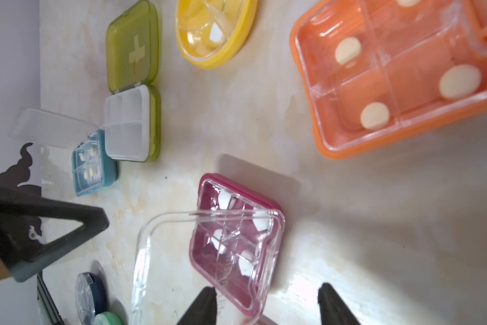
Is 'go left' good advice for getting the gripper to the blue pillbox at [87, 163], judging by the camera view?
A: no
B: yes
B
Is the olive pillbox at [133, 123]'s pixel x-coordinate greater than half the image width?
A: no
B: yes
A
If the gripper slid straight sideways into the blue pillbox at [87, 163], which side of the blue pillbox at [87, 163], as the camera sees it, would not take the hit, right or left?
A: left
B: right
A
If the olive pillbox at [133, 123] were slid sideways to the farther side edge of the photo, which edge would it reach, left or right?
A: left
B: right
B
